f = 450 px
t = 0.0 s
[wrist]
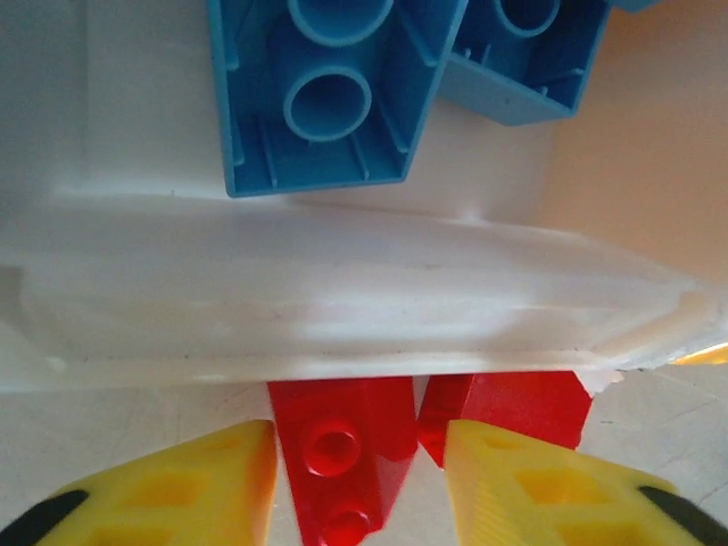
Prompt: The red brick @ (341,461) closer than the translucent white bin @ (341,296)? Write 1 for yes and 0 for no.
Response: 0

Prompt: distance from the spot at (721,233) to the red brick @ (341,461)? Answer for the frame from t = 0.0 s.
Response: roughly 70 millimetres

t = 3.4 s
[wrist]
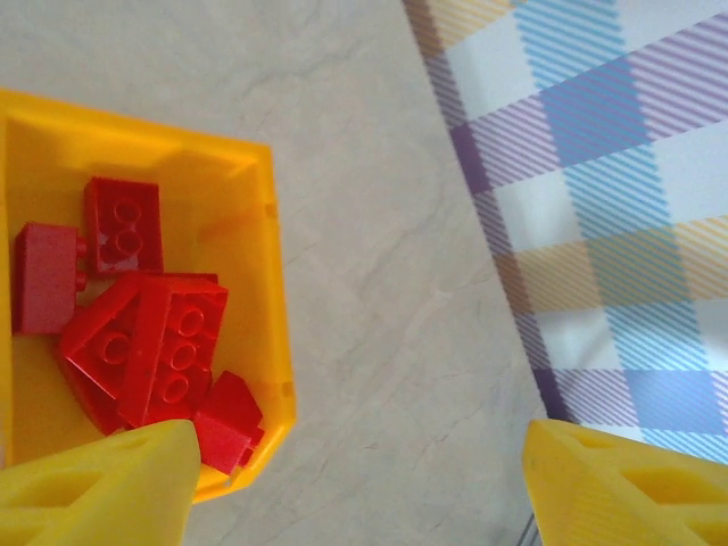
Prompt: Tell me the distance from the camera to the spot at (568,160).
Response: Close to 495 millimetres.

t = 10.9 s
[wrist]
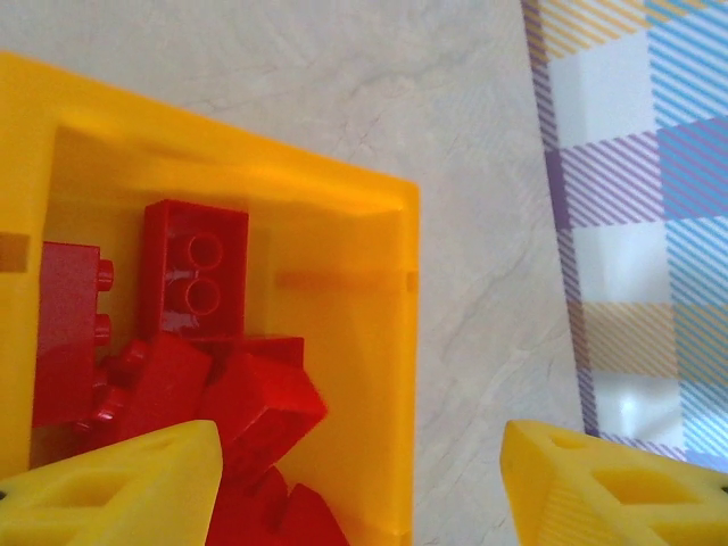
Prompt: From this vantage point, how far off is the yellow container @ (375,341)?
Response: It's 161 millimetres away.

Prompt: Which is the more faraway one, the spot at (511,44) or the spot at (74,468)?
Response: My answer is the spot at (511,44).

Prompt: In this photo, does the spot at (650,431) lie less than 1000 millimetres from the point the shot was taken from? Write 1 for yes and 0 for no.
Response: 1

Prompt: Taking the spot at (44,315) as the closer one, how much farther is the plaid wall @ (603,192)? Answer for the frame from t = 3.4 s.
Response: It's 293 millimetres deeper.

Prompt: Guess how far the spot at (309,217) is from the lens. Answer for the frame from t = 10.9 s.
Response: Roughly 179 millimetres.

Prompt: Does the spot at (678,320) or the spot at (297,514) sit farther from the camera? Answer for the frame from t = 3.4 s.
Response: The spot at (678,320) is the farther one.

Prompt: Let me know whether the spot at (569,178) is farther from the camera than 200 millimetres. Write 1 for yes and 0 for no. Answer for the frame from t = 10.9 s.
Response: 1

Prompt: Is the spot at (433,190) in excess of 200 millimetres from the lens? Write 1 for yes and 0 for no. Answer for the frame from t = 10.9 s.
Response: 1

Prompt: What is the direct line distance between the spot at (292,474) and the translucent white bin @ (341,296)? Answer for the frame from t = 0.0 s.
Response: Roughly 40 millimetres.

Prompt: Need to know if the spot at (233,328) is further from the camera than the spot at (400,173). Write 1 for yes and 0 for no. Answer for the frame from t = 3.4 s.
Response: 0

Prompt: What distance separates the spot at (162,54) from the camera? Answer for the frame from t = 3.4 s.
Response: I'd estimate 276 millimetres.

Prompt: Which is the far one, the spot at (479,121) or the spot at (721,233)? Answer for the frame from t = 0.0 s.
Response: Probably the spot at (479,121).

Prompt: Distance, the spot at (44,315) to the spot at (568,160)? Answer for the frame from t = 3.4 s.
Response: 500 millimetres or so.

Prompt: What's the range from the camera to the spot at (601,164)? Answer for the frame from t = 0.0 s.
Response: The spot at (601,164) sits about 89 millimetres away.

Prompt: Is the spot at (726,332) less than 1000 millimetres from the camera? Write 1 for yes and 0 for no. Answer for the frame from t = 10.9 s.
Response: 1

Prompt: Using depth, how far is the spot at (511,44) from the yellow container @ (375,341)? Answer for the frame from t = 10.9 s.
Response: Estimated: 328 millimetres.

